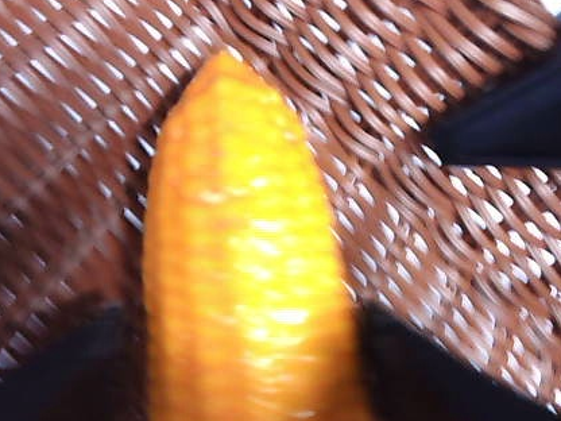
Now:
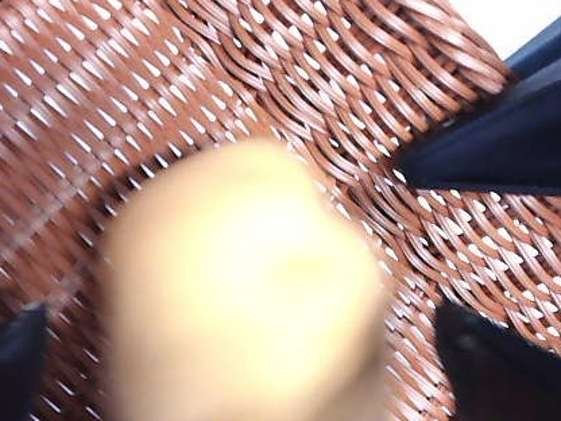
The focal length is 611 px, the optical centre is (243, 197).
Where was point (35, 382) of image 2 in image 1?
on the gripper
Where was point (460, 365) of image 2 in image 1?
on the gripper
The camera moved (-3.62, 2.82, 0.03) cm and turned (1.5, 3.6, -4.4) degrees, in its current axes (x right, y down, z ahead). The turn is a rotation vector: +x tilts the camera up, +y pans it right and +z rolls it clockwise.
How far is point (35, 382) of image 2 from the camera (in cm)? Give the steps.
In image 1: it moves with the camera, so can't triangulate
Estimated depth ~ 12.0 cm
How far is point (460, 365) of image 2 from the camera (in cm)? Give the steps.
In image 1: it moves with the camera, so can't triangulate
Estimated depth ~ 12.0 cm
